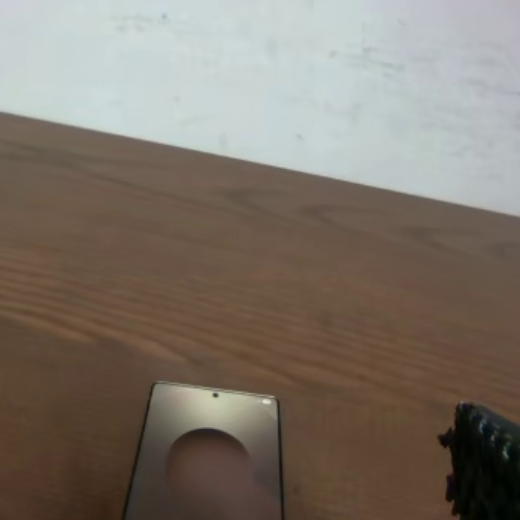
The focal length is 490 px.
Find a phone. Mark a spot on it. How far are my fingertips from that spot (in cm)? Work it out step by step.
Where the fingertips would meet: at (217, 430), depth ≈ 9.5 cm
Phone: at (206, 472), depth ≈ 25.0 cm
Ahead = object depth - fingertip depth = 25.0 - 9.5 = 15.5 cm
Right of the fingertips ≈ -0.7 cm
Down from the fingertips ≈ 7.7 cm
Distance = √(ahead² + right² + down²) = √(15.5² + (-0.7)² + 7.7²) = 17.3 cm
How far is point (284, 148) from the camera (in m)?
0.593
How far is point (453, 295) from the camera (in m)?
0.431
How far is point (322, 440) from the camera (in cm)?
28.4
